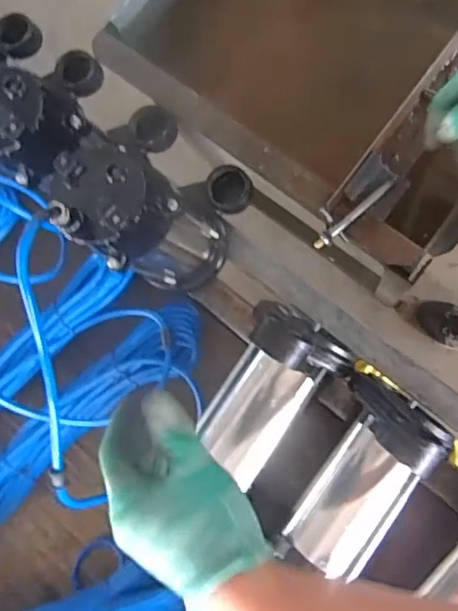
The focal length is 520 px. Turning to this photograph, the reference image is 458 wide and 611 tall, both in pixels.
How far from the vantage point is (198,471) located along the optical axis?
365 mm

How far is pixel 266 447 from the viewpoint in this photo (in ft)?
1.84

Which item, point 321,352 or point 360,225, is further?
point 360,225

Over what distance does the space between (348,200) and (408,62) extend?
442 mm

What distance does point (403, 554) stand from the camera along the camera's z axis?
1.942 feet

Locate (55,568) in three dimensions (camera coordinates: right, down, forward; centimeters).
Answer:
(-18.1, 28.2, 66.9)

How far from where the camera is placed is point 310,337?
50.9cm

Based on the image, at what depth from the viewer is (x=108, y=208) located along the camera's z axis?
0.44 metres

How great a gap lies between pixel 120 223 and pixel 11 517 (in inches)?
16.65

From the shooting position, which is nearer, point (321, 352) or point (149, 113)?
point (321, 352)

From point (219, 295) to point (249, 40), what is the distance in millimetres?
494

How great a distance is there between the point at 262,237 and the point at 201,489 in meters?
1.07

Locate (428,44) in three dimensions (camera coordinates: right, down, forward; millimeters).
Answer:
(362, -474, 835)

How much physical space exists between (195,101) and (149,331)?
310 millimetres

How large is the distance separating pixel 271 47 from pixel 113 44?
283 millimetres

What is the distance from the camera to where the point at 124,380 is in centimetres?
64.1

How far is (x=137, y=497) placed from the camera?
35.7 centimetres

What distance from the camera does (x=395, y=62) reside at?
862 millimetres

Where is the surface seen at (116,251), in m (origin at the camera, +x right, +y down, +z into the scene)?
(-0.090, -0.054, 0.468)

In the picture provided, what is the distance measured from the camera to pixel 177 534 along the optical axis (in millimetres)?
347
